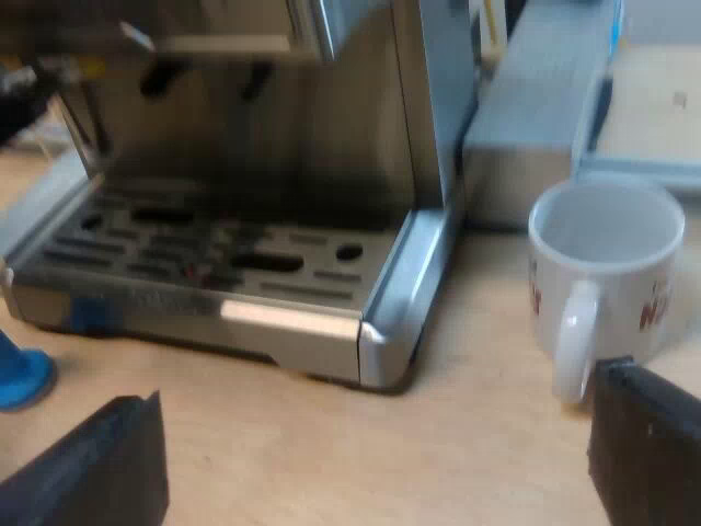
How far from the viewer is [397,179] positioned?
472mm

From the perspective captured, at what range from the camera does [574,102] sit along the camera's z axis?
49.6 cm

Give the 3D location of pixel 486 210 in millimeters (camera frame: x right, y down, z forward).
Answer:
(97, -50, 516)

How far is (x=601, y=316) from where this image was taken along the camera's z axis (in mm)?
369

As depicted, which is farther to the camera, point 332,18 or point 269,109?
point 269,109

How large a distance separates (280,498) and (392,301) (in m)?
0.133

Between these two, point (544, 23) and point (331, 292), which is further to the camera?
point (544, 23)

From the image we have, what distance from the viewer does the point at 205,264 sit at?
1.546ft

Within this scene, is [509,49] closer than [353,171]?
No

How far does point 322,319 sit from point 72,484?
0.336m

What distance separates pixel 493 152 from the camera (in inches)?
18.80

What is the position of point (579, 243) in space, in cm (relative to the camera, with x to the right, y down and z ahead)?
(14.0, -2.0, 42.7)

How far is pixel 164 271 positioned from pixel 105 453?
404 mm

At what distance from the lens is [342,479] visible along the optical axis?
1.285ft

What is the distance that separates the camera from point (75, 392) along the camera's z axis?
48.0cm

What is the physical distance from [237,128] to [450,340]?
0.713 ft

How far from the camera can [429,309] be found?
1.569 ft

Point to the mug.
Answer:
(608,258)
